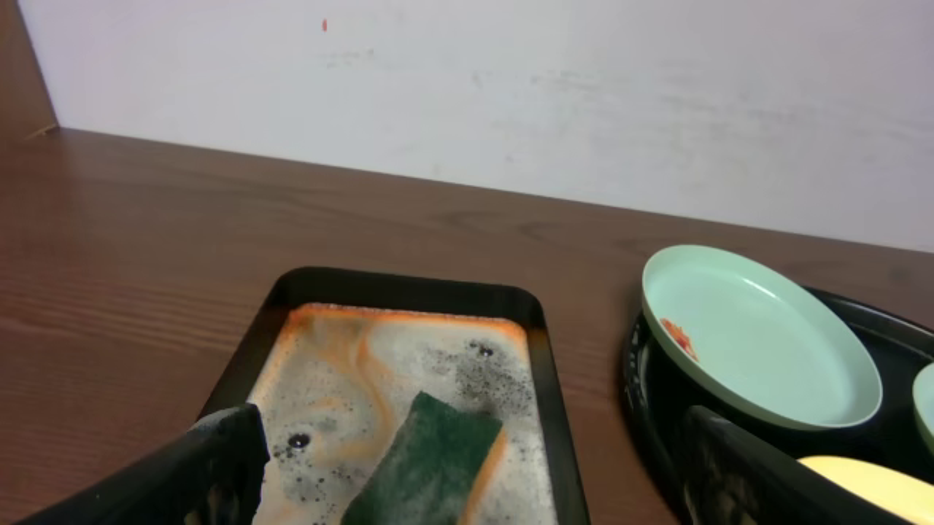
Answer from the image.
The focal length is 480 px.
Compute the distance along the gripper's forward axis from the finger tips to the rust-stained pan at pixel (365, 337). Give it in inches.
8.0 in
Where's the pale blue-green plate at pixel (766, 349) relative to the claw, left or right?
right
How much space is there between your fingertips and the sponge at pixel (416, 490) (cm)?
14.8 cm
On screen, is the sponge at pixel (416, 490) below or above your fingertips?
below
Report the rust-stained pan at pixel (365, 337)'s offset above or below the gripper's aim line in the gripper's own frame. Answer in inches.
4.7 in down
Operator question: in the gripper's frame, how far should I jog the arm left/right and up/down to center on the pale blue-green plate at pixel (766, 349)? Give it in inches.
9.3 in to the right, 6.0 in down
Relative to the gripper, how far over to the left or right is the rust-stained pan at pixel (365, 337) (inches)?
2.9 in to the left
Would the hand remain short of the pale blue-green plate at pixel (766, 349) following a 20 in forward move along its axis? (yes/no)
no
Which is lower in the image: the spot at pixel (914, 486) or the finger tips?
the spot at pixel (914, 486)
